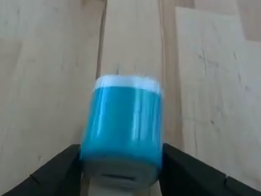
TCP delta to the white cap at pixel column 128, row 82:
right by 0.1cm, up by 3.1cm and back by 0.2cm
